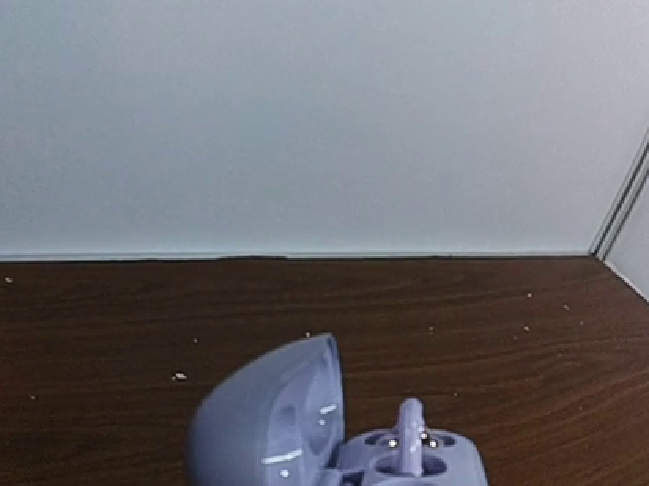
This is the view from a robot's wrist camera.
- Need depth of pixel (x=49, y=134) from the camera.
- 48.3 centimetres
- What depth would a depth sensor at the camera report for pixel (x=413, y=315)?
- 58.9 centimetres
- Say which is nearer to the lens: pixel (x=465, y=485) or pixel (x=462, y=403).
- pixel (x=465, y=485)
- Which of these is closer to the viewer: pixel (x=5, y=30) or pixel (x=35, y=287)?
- pixel (x=5, y=30)
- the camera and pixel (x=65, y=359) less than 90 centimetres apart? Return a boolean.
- true
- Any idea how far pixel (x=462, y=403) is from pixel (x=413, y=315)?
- 13.6 centimetres
